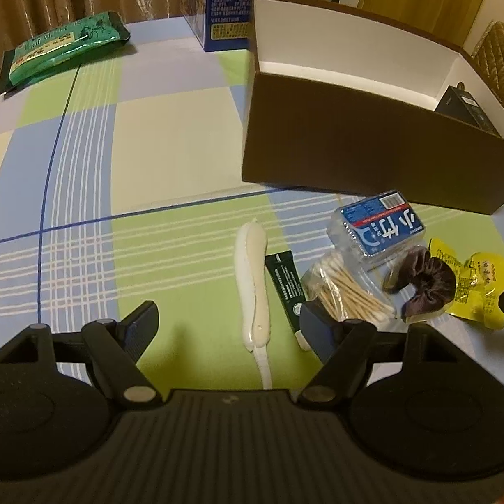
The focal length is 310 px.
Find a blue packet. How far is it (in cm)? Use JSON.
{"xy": [372, 228], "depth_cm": 23.5}
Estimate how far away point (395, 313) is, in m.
0.21
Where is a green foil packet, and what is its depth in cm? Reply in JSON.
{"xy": [69, 44], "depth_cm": 34.6}
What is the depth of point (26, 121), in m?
0.32
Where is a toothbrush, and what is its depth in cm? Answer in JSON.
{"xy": [252, 238], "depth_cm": 24.3}
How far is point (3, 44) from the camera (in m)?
0.89
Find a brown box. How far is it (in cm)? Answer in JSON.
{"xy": [345, 89], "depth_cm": 18.4}
